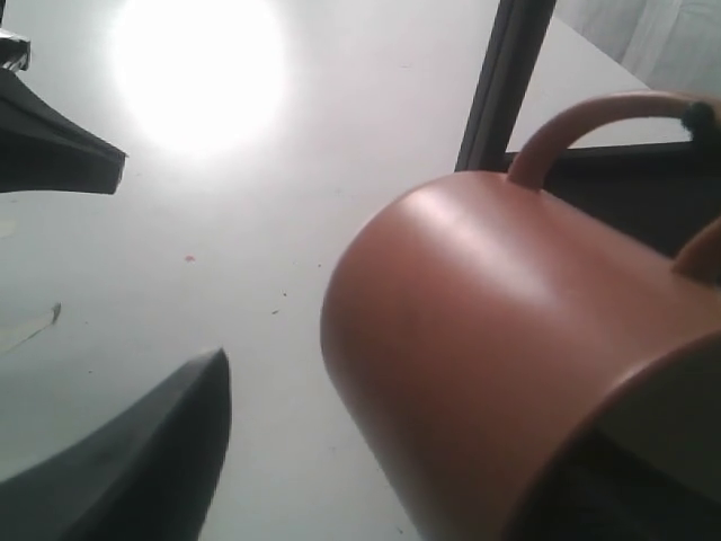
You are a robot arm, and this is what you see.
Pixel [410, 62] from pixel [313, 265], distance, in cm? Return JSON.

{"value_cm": 33.9}

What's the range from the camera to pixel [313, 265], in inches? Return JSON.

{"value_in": 17.0}

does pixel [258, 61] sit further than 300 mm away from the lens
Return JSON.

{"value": true}

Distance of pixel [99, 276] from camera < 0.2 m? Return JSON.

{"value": false}

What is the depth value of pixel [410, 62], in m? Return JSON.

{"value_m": 0.660}

